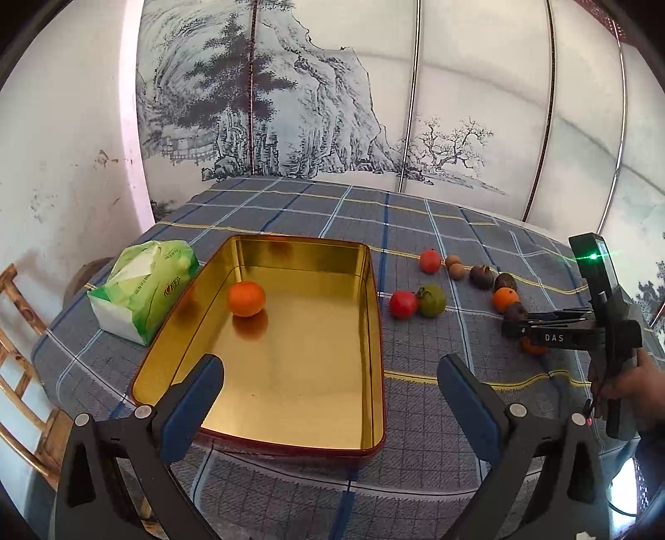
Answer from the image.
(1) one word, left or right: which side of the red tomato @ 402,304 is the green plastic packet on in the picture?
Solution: Left.
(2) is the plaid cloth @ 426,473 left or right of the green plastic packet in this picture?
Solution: Right.
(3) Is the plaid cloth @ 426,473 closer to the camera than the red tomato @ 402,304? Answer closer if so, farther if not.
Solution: Closer.
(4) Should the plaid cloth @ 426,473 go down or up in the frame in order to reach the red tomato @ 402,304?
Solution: Up.
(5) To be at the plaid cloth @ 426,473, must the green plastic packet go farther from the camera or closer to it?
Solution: Closer.
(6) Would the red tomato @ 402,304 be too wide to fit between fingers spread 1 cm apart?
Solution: Yes.
